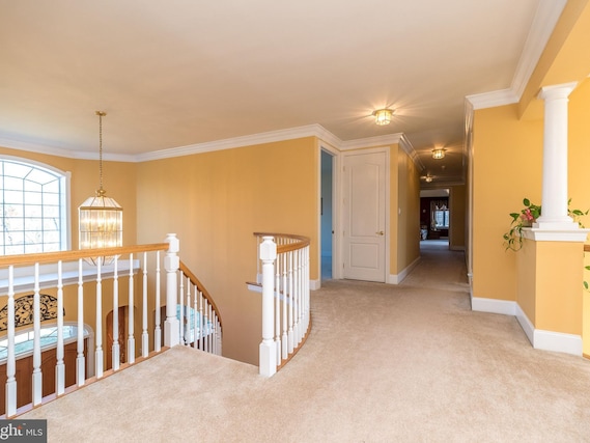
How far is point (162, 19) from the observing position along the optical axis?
213 centimetres

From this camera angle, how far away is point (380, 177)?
497 cm

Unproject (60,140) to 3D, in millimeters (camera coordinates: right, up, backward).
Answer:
(-4178, 1447, -5386)

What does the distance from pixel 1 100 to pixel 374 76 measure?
434cm

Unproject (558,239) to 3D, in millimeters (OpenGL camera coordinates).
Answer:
(2189, -146, -2325)

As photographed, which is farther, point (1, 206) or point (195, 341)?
point (1, 206)

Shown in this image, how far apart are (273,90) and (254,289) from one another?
299 cm

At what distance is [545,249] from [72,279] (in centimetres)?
700

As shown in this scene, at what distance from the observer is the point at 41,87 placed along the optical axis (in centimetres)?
326

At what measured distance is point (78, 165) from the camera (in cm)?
627

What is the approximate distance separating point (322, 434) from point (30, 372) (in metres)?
6.25

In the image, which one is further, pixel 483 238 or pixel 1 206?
pixel 1 206

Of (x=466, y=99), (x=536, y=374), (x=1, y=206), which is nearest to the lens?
(x=536, y=374)

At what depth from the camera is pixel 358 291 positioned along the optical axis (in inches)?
174

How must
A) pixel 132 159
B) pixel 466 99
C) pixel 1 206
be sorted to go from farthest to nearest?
pixel 132 159, pixel 1 206, pixel 466 99

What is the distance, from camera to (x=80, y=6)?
203 centimetres

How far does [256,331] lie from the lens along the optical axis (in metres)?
4.79

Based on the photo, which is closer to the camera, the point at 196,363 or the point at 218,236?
the point at 196,363

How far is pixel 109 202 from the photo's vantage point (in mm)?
3871

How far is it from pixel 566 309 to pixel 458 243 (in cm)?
850

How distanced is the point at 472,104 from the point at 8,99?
215 inches

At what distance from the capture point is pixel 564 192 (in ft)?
7.83

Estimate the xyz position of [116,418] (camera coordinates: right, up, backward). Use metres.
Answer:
(-1.03, -1.15, -1.74)
